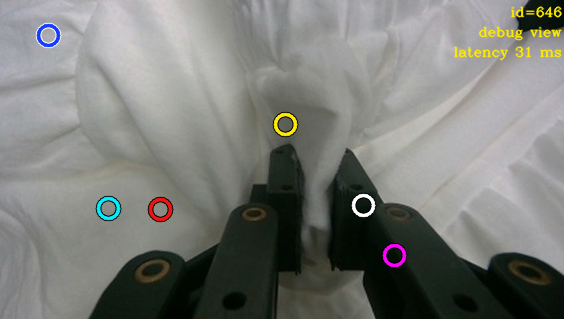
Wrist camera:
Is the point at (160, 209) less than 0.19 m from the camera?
Yes
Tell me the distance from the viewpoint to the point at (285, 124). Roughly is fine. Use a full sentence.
The point at (285, 124) appears at a camera distance of 0.11 m.
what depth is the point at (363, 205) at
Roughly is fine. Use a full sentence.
The point at (363, 205) appears at a camera distance of 0.08 m.
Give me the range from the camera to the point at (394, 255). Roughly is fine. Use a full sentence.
The point at (394, 255) sits 0.06 m from the camera.
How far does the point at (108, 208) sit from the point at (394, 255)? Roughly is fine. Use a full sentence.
The distance of the point at (394, 255) from the point at (108, 208) is about 0.11 m.
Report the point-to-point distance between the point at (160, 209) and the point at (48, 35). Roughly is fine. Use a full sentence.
The distance of the point at (160, 209) from the point at (48, 35) is about 0.10 m.
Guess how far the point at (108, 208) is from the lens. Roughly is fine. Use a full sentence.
Relative to the camera, the point at (108, 208) sits at a depth of 0.12 m.
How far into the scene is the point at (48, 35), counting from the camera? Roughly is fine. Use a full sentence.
Measured from the camera, the point at (48, 35) is 0.14 m away.
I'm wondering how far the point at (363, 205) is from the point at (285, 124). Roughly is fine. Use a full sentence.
Measured in 3D, the distance from the point at (285, 124) to the point at (363, 205) is 0.05 m.
